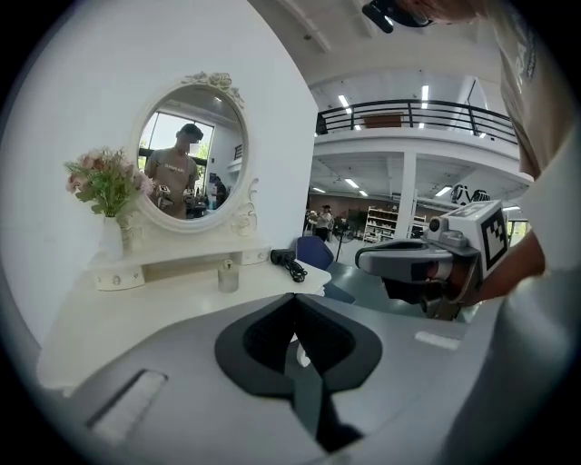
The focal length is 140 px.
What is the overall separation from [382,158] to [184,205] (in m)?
3.421

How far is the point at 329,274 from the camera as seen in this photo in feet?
2.032

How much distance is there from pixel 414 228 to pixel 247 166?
9.675ft

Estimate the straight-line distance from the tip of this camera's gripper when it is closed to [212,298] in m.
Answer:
0.374

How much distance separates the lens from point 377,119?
7.097 ft

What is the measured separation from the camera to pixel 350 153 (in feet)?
8.382

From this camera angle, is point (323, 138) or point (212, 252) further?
point (323, 138)

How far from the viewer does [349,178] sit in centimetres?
439.8

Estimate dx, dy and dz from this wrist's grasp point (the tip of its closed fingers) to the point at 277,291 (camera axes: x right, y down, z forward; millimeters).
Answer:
(-59, 158, 337)

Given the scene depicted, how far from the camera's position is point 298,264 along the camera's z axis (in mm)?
580

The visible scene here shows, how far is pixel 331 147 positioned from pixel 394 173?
1.968 m

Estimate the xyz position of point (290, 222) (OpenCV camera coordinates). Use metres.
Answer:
(-0.010, -0.059, 1.040)

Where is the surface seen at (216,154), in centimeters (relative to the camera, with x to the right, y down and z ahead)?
(-33.5, -33.2, 51.7)

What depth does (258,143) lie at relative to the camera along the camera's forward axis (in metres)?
0.627

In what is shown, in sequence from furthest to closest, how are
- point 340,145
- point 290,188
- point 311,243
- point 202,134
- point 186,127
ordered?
point 340,145 > point 311,243 > point 290,188 > point 202,134 > point 186,127

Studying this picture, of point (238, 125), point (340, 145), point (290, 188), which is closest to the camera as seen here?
point (238, 125)

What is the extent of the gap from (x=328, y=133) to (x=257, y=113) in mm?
2820

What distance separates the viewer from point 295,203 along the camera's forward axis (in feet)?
3.418

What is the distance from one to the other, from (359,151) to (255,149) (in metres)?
2.615

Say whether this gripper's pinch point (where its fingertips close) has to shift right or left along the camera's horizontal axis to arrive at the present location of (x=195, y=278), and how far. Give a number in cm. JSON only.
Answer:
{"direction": "left", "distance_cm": 35.9}

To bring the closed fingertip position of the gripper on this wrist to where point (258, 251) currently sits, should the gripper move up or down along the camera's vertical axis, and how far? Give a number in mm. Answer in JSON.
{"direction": "down", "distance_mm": 47}

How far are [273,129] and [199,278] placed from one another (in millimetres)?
835

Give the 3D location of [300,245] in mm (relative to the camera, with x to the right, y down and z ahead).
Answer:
(62, 125, 1070)

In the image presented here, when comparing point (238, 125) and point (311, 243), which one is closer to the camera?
point (238, 125)

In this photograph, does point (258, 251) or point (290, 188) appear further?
point (290, 188)

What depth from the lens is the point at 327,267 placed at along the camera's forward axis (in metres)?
1.212

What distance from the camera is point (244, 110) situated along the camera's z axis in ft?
1.648
